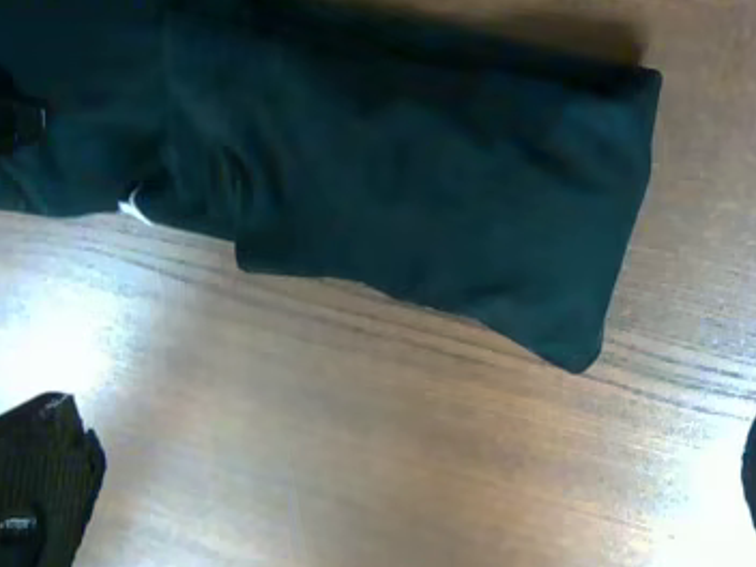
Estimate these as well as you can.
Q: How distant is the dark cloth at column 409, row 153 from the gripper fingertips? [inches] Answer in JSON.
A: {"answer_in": 7.9}
